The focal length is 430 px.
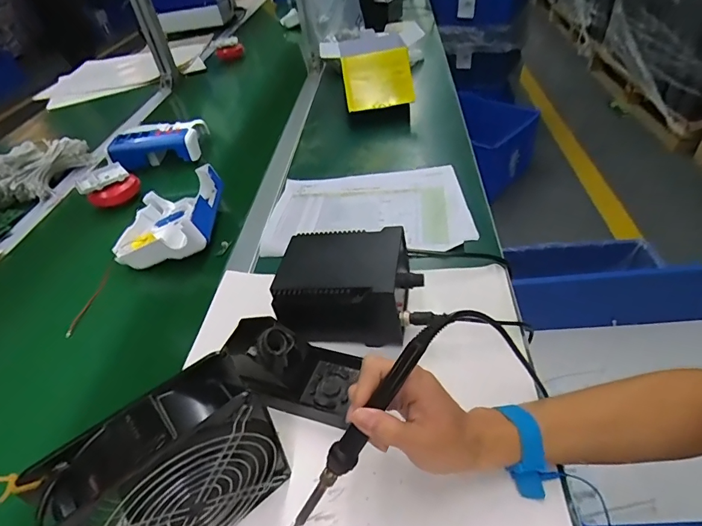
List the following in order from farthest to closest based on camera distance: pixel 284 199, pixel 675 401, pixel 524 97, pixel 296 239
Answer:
pixel 524 97, pixel 284 199, pixel 296 239, pixel 675 401

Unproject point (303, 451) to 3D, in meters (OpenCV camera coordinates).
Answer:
(-0.046, 0.183, 0.419)

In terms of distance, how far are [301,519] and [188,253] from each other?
40.2cm

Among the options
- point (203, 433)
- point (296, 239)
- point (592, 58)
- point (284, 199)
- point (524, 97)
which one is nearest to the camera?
point (203, 433)

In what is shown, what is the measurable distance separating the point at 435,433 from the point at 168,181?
812 mm

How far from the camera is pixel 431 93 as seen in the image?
1.16m

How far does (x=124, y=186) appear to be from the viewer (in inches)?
30.48

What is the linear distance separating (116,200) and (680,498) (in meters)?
1.00

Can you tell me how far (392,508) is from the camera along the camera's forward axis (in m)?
0.37

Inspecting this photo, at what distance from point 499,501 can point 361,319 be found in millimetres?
209

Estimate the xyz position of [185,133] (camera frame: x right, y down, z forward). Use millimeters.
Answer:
(-324, -253, 846)

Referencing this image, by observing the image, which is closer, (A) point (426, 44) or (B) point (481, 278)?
(B) point (481, 278)

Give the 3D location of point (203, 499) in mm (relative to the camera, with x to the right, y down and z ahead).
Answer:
(-108, 173, 318)

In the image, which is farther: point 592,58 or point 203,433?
point 592,58

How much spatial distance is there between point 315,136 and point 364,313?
0.53 metres

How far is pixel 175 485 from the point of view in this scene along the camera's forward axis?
0.30 meters

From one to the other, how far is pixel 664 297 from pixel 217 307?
0.75 metres

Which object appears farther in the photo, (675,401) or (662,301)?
(662,301)

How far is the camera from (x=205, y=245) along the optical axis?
2.043ft

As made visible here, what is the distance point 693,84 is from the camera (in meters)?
1.58

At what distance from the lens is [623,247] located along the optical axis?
112.9 centimetres

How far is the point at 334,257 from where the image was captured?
0.49m

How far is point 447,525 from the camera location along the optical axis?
0.35m
